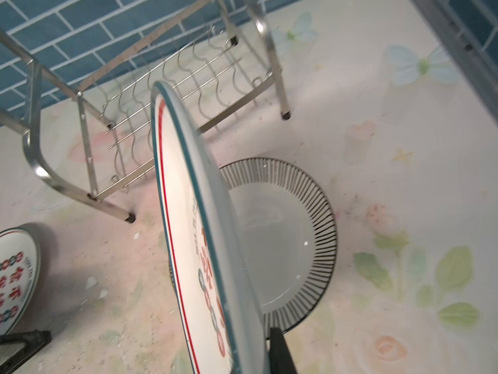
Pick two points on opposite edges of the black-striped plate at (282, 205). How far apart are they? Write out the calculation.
Real span: about 17.7 cm
Edge pixels: (267, 158), (309, 312)
Apparent span = sqrt((309 - 267)^2 + (312 - 158)^2) = 160 px
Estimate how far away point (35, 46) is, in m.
0.511
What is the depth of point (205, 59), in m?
0.487
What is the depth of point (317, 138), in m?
0.353
